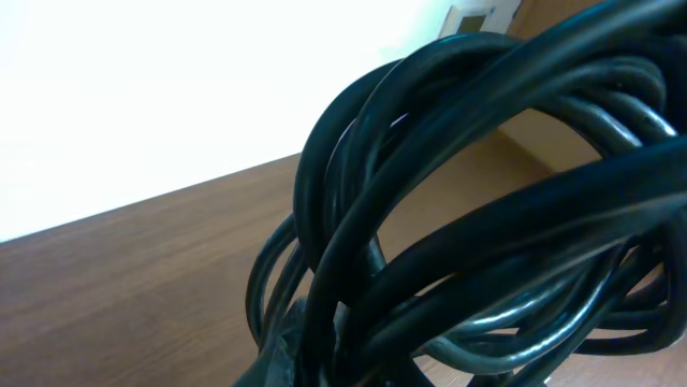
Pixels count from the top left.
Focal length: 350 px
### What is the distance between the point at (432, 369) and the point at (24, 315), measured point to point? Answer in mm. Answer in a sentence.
The distance separating the point at (432, 369) and the point at (24, 315) is roughly 490 millimetres.

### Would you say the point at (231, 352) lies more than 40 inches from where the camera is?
no

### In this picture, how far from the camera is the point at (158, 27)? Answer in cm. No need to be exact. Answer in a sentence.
In this image, the depth of the point at (158, 27) is roughly 38 centimetres.

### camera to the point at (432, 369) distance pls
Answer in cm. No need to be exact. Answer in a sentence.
Seen from the camera, the point at (432, 369) lies at a depth of 45 centimetres.

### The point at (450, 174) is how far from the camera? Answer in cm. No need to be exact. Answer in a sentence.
Relative to the camera, the point at (450, 174) sits at a depth of 72 centimetres.

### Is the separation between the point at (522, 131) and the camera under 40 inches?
yes

